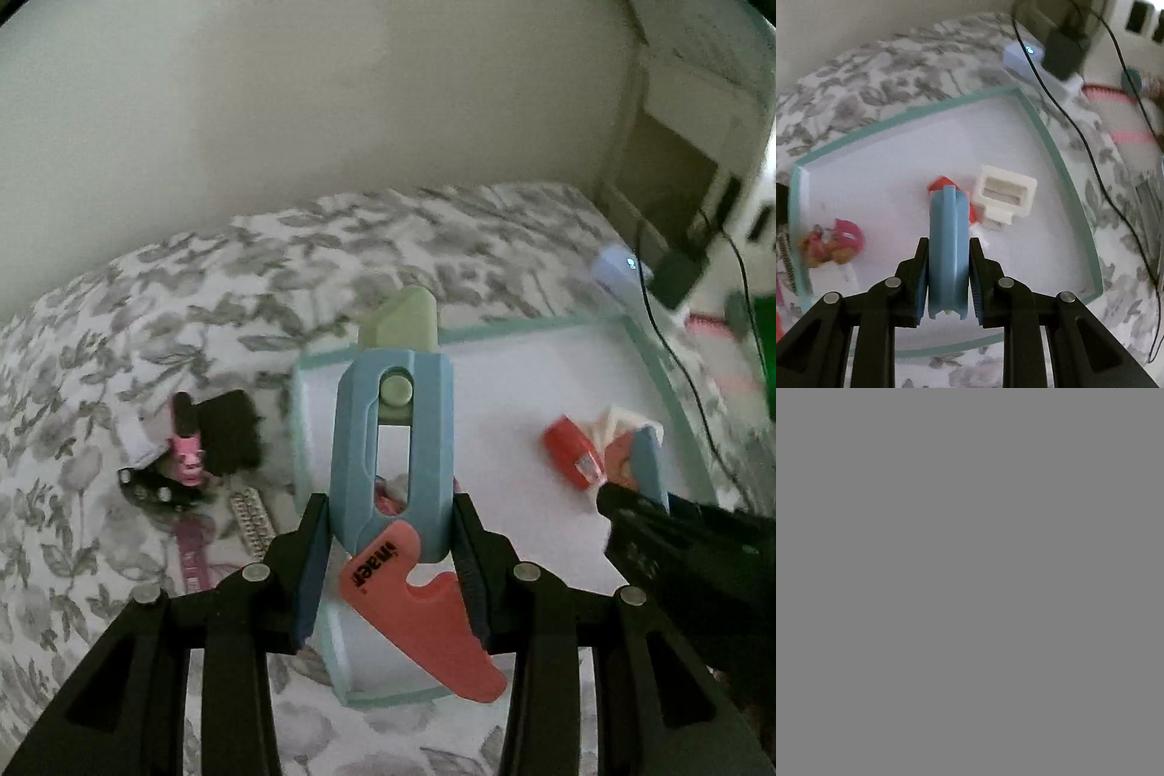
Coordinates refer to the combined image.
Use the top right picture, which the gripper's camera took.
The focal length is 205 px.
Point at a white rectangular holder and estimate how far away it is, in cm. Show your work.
Location: (1005, 191)
Endpoints: (995, 222), (1009, 171)
Span in pixels = √((1009 - 995)² + (222 - 171)²) = 53 px
True span ≈ 4.4 cm
Distance from the camera = focal length · true span / span in pixels = 205 · 4.4 / 53 = 17.0 cm
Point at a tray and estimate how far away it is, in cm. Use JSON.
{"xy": [1031, 146], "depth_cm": 20.2}
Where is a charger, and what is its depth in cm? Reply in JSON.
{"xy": [1062, 52], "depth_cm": 16.2}
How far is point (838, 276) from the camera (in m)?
0.160
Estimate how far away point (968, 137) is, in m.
0.216
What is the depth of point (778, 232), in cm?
21.6
